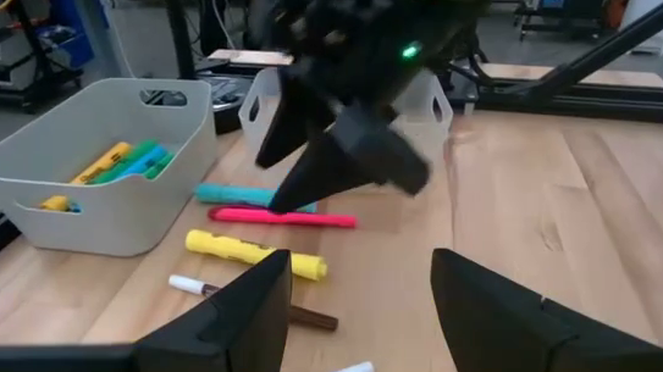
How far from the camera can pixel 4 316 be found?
28.3cm

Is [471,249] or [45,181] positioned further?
[45,181]

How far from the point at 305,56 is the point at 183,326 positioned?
0.607 feet

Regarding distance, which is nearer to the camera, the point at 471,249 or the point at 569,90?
the point at 471,249

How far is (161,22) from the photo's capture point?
136.17 inches

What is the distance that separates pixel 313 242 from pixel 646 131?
448 mm

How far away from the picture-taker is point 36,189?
292 millimetres

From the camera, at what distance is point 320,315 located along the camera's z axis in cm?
27.4

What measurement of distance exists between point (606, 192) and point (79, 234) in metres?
0.488

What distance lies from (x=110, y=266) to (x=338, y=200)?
0.208 m

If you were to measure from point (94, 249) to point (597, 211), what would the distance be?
0.454 metres

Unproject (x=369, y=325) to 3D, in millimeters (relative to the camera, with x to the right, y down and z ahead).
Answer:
(27, 98, 275)

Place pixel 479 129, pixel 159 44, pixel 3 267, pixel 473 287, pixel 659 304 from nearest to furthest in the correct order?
pixel 473 287, pixel 659 304, pixel 3 267, pixel 479 129, pixel 159 44

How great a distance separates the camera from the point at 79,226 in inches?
12.20

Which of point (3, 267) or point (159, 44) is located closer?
point (3, 267)

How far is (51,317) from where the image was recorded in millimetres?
282

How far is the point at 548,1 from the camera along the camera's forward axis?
3349 millimetres

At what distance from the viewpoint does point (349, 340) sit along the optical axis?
26.6 cm

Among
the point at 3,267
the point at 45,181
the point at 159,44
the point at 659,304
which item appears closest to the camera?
the point at 659,304

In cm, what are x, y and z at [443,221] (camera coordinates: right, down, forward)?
(10.3, 3.3, 36.3)

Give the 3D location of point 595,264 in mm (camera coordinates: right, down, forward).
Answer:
(216, 64, 319)

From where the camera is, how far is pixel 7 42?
7.591 ft

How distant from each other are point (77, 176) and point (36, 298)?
5.90 inches
